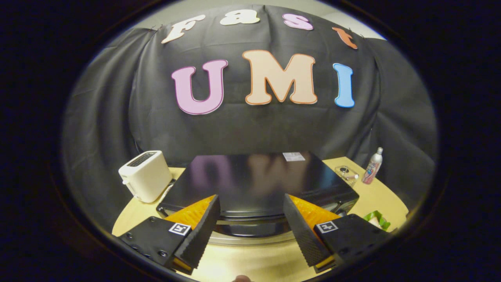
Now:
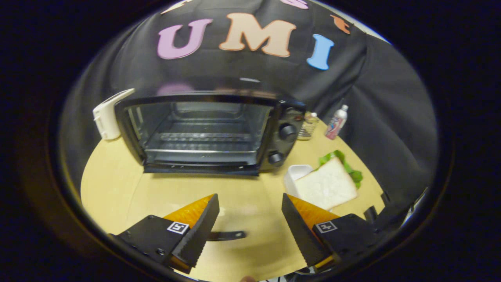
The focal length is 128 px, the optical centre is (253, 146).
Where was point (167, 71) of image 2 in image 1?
[194, 129]
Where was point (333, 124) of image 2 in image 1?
[370, 170]
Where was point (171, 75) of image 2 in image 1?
[198, 135]
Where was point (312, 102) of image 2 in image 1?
[346, 146]
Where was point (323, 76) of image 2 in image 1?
[351, 114]
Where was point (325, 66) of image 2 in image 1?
[352, 102]
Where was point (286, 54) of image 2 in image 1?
[314, 99]
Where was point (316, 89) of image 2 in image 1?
[347, 131]
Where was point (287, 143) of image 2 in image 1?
hidden
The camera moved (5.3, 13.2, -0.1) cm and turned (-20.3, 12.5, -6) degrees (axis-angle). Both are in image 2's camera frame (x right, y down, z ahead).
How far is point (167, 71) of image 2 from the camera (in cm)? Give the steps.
Match in image 1: (194, 129)
Lens distortion: too large to triangulate
Estimated depth ≈ 44.1 cm
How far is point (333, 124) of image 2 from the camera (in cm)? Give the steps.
Match in image 1: (370, 170)
Lens distortion: too large to triangulate
Estimated depth ≈ 50.9 cm
